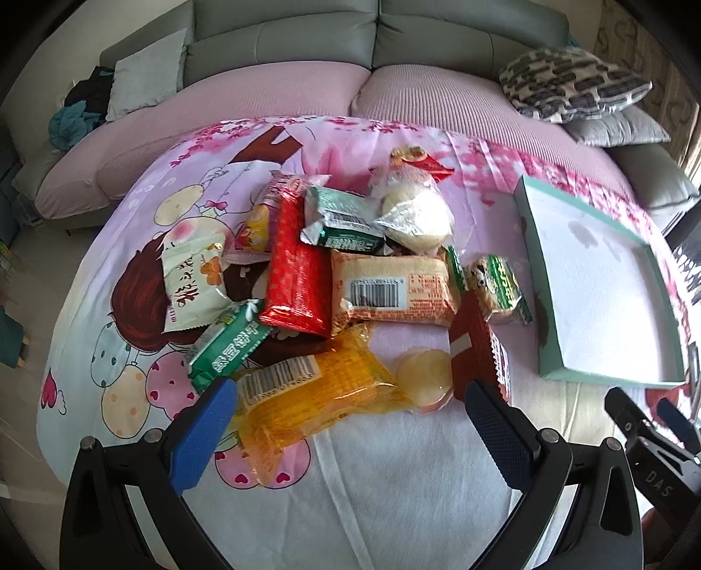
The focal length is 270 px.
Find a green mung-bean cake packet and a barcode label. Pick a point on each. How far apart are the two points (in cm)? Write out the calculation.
Green mung-bean cake packet: pixel (228, 342), depth ≈ 15.1 cm
Barcode label: pixel (394, 285), depth ≈ 17.5 cm
Gap in the image plane ≈ 10.9 cm
Depth gap = 17.5 − 15.1 = 2.4 cm
Straight-line distance = √(gap in the image plane² + depth gap²) = √(10.9² + 2.4²) = 11.2 cm
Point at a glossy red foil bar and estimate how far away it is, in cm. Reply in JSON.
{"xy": [295, 272], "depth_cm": 18.1}
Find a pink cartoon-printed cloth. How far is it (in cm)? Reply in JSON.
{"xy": [394, 482], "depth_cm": 14.3}
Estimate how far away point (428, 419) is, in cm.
16.3
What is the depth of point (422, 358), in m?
0.159
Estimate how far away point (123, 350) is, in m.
0.169
